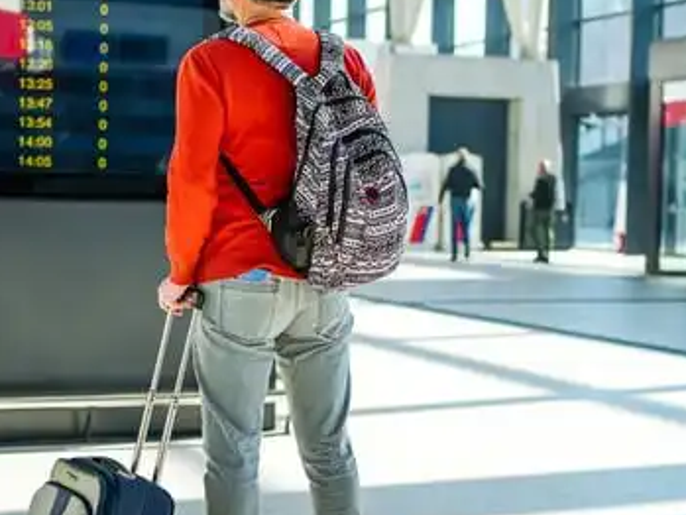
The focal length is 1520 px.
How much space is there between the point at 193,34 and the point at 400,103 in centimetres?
2121

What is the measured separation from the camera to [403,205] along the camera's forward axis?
3.77m

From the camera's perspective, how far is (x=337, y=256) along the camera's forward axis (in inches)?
143

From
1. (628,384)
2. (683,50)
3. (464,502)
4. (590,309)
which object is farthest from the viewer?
(683,50)

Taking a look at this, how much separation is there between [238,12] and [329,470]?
1181mm

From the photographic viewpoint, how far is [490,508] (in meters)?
5.67

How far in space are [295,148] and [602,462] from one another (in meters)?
3.40

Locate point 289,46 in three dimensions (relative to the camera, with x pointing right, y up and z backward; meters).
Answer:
(-0.13, 0.52, -3.76)

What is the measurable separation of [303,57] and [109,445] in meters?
3.42

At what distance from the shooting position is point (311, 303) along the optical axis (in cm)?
376

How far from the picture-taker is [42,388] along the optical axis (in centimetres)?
681

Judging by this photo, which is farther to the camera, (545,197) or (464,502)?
(545,197)

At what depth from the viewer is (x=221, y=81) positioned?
363 centimetres

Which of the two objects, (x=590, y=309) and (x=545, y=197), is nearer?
(x=590, y=309)

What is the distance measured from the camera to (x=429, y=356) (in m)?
10.7

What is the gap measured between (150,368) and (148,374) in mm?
30

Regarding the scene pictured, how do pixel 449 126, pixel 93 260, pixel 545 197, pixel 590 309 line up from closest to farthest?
1. pixel 93 260
2. pixel 590 309
3. pixel 545 197
4. pixel 449 126

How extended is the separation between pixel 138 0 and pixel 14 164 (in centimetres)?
92

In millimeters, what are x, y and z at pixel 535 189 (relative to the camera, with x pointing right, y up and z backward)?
(3074, 1082, -24489)

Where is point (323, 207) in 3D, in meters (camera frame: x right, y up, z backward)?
(-0.05, 0.12, -3.63)

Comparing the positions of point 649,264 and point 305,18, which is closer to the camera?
point 649,264

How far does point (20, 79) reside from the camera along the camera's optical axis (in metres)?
6.66

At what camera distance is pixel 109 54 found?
6.76 meters
